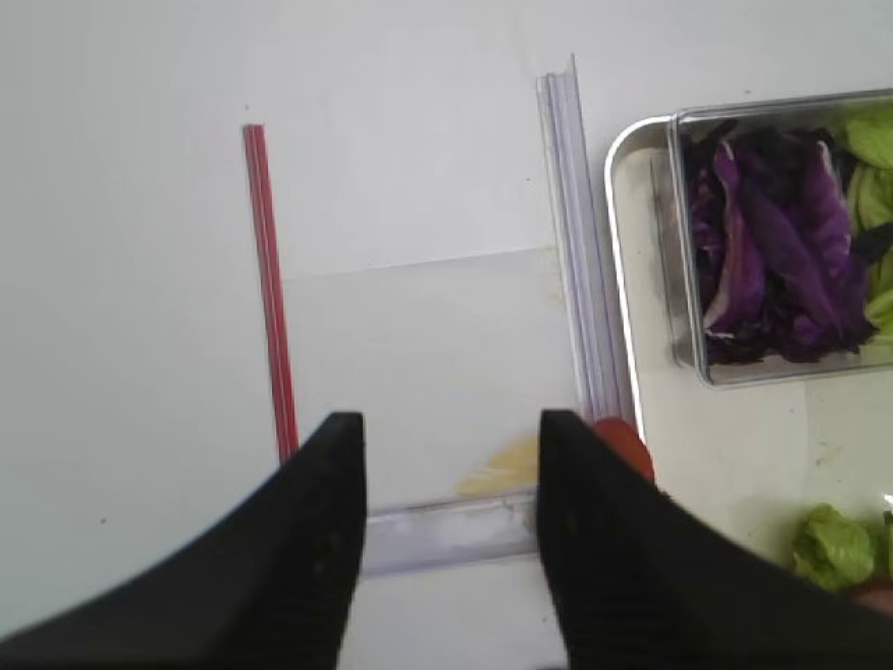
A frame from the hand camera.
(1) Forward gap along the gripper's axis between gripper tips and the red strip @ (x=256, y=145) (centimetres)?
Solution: Approx. 27.5 centimetres.
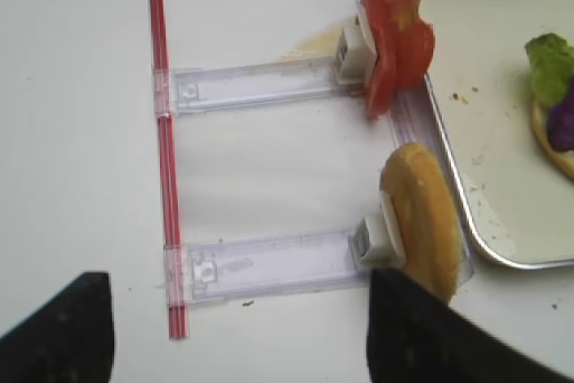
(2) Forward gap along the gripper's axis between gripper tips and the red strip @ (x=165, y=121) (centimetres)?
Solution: Approx. 28.2 centimetres.
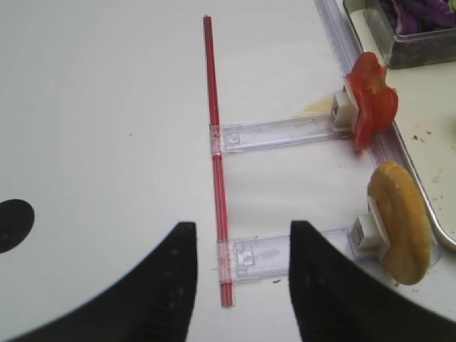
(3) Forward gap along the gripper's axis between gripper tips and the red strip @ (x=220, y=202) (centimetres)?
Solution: Approx. 22.5 centimetres.
